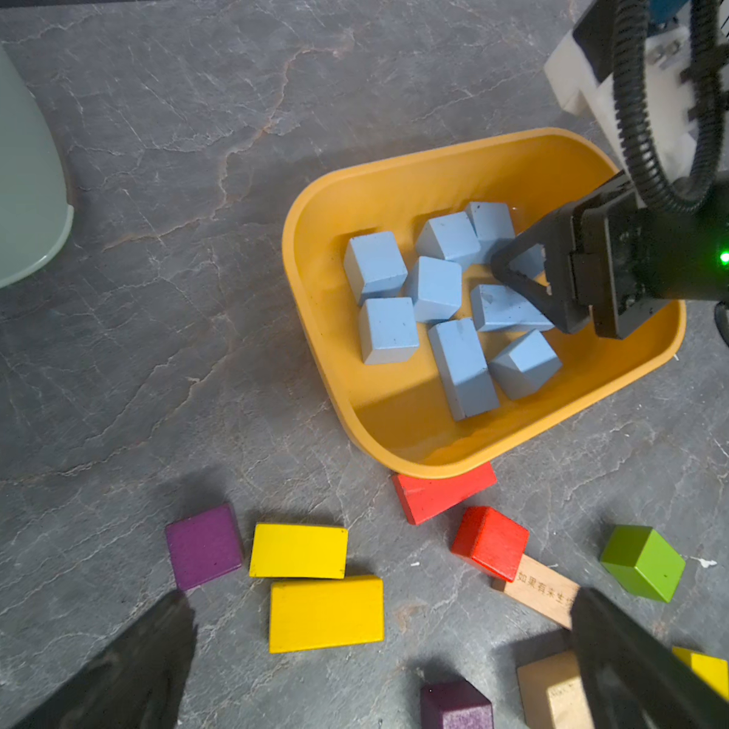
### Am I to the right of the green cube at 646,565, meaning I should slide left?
Nope.

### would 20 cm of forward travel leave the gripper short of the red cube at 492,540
Nope.

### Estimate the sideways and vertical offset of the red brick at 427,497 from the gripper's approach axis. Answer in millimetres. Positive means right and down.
27, 84

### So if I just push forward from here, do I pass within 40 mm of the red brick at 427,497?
Nope.

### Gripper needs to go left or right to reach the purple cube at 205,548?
left

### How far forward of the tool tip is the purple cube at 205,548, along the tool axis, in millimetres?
73

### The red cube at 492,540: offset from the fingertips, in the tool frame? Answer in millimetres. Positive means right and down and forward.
62, 96, 101

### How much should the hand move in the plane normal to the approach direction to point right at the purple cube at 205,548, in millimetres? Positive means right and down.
-83, 69

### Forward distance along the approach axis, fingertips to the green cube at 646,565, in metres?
0.11

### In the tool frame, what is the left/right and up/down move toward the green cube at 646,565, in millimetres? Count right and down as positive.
163, 127

